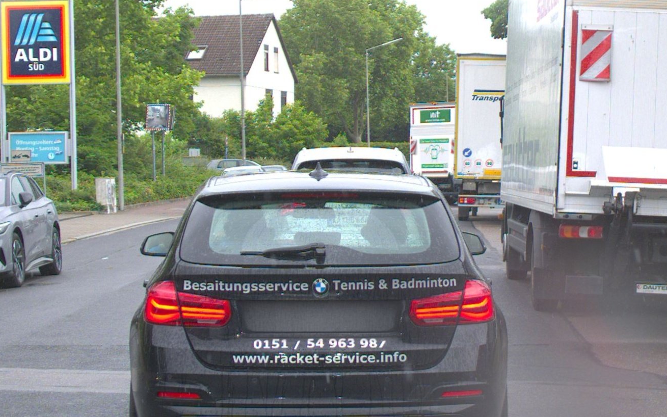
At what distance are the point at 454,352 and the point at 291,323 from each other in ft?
2.33

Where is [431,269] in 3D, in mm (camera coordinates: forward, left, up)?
(7473, -420, -260)

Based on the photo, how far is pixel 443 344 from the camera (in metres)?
7.48

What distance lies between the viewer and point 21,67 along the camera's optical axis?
51.8 metres

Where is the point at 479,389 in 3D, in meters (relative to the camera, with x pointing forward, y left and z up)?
(7.41, -0.62, -0.76)

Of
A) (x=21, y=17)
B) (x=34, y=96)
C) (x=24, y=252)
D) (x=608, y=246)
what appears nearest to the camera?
(x=608, y=246)

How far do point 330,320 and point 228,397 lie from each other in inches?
21.4

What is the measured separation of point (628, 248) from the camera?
16.4m

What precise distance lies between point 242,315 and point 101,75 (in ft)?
178

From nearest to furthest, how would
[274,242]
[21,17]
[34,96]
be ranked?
[274,242]
[21,17]
[34,96]

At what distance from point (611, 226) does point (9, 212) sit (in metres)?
8.12

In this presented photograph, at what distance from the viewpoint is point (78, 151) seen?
51812 millimetres

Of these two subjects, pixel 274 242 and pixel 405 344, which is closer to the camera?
pixel 405 344

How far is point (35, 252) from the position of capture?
74.2ft

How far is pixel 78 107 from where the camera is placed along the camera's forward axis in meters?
58.4

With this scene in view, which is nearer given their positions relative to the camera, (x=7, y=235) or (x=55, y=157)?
(x=7, y=235)

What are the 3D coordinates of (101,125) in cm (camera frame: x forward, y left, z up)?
(5868, 779, 277)

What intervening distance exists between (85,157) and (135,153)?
734 cm

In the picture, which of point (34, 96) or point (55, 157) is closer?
point (55, 157)

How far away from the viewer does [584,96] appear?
48.3 ft

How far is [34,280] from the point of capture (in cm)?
2233

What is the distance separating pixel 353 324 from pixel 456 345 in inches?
17.6

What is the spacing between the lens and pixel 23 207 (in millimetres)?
22559
